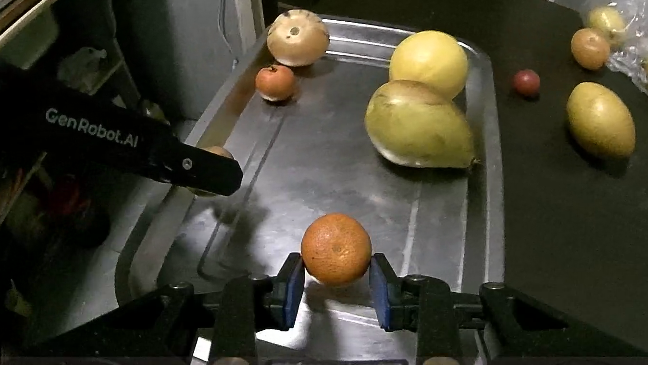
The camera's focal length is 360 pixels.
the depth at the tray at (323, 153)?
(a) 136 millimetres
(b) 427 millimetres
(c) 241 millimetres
(c)
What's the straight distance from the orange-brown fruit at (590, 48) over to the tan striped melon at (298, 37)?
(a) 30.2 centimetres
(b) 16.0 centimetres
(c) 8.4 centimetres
(a)
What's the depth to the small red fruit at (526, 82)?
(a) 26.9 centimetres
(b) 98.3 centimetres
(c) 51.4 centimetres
(a)
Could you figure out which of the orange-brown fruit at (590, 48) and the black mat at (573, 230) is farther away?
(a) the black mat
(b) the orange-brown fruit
(b)
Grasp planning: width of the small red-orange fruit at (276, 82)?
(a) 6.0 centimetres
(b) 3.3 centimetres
(b)
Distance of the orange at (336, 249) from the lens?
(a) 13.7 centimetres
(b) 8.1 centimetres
(a)
